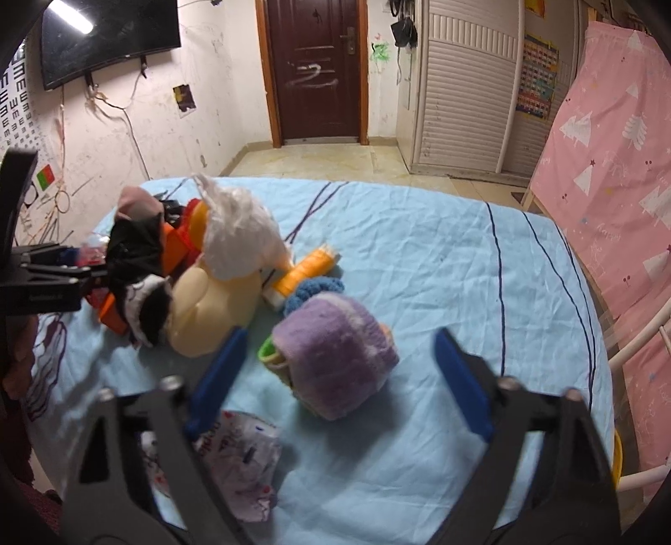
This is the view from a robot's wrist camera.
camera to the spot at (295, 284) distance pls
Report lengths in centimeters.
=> Somewhere near 15.5 centimetres.
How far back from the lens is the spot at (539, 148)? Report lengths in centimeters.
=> Somewhere near 150.2 centimetres.
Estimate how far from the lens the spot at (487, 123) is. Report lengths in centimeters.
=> The depth is 143.2 centimetres.
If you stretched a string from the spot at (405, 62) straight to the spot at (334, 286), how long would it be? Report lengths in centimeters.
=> Straight line: 201.2 centimetres.
